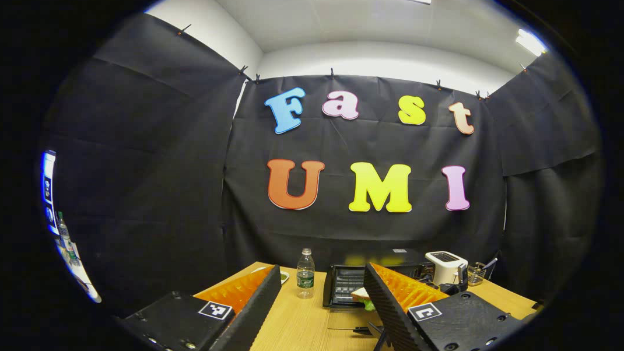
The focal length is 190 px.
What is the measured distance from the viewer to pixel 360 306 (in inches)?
16.31

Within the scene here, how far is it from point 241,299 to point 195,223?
832 mm

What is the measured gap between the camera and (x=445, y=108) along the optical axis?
898mm

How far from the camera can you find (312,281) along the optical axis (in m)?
0.499

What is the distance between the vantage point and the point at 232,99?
945mm

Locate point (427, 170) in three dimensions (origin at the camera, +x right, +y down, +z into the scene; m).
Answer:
(0.606, -0.039, 0.859)

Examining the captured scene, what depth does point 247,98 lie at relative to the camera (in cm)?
105.0

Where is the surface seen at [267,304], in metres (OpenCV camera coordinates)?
(-0.032, 0.098, 0.097)

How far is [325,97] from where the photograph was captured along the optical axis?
1033mm

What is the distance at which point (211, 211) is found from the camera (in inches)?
32.16

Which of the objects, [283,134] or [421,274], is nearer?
[421,274]

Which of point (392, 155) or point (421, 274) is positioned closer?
point (421, 274)

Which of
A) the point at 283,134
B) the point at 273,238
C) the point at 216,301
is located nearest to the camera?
the point at 216,301

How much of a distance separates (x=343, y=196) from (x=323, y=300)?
1.847 ft

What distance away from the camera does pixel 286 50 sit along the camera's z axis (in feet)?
5.262

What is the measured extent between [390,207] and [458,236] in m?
0.448

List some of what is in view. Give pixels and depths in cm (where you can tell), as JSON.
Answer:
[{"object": "water bottle", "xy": [305, 273]}, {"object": "sandwich", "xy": [360, 295]}, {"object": "oven", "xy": [344, 278], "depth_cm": 57.4}]

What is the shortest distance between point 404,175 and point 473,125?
25.60 inches
